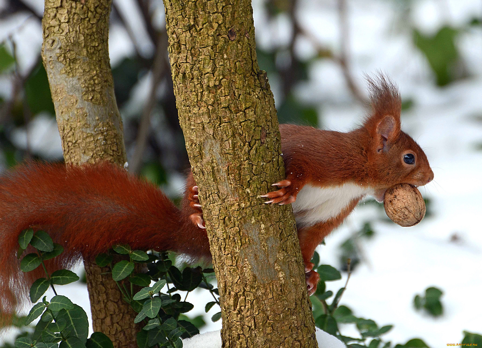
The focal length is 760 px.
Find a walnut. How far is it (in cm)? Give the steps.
Position in the image: (404, 205)
Edges: (391, 187), (418, 222)
Apparent size = sqrt((418 - 391)**2 + (222 - 187)**2) = 44 px
Actual size ~ 3.7 cm
Distance from the camera = focal length * actual size / apparent size = 760 * 3.7 / 44 = 63.9 cm
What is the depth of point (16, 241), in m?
0.57
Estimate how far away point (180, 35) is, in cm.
50.3
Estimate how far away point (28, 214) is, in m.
0.57
